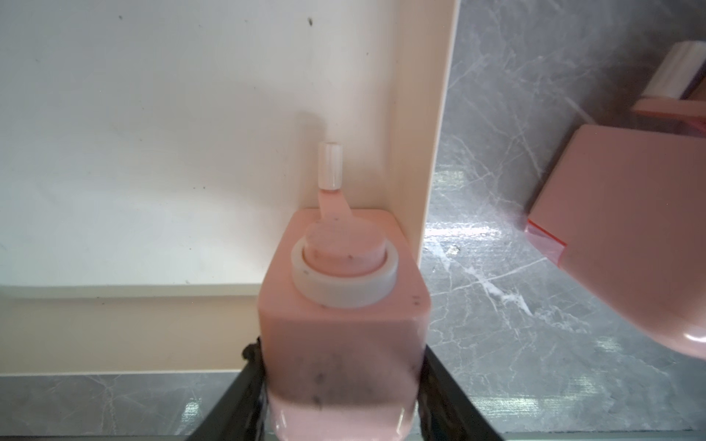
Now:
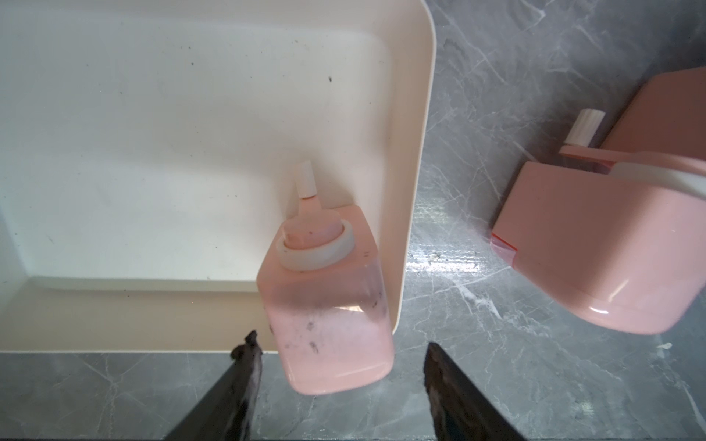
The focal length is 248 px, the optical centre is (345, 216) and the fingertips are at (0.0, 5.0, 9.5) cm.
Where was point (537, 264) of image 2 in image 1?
[595, 265]
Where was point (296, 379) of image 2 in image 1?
[287, 431]
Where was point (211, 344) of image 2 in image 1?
[202, 359]
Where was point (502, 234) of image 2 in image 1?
[544, 223]
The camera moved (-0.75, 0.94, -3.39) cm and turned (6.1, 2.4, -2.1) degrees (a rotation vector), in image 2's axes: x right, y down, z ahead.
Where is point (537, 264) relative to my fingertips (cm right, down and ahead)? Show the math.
Same point in image 1: (595, 265)
Lens distortion: small
Without the rotation = (595, 265) rotated by (-6.1, -2.4, 2.1) degrees = (579, 299)
Disparity in x = 579 - 537 = 42 px
Pixels from centre = 579 - 345 = 234 px
Depth = (focal length * move right - pixels from centre * move ahead) / disparity = (248 * (-0.75) - 234 * (-3.39)) / 42 = (-186 - (-793.26)) / 42 = 607.26 / 42 = 14.5 cm
Right of the camera: about 11.2 cm
Down from the camera: about 2.6 cm
Offset = (right, down, depth) - fingertips = (11.2, 2.6, 14.5) - (0.0, 5.0, 9.5) = (11.2, -2.4, 5.0) cm
Between the fingers? no
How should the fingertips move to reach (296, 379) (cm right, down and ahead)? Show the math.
Same point in image 1: (287, 431)
Lens distortion: small
Without the rotation = (287, 431) rotated by (-6.1, -2.4, 2.1) degrees = (260, 482)
Disparity in y = 482 - 379 = 103 px
Pixels from centre = 482 - 216 = 266 px
Depth = (focal length * move down - pixels from centre * move ahead) / disparity = (248 * 0.94 - 266 * (-3.39)) / 103 = (233.12 - (-901.74)) / 103 = 1134.86 / 103 = 11.0 cm
Right of the camera: about -2.2 cm
Down from the camera: about 6.7 cm
Offset = (right, down, depth) - fingertips = (-2.2, 6.7, 11.0) - (0.0, 5.0, 9.5) = (-2.2, 1.7, 1.5) cm
Between the fingers? no
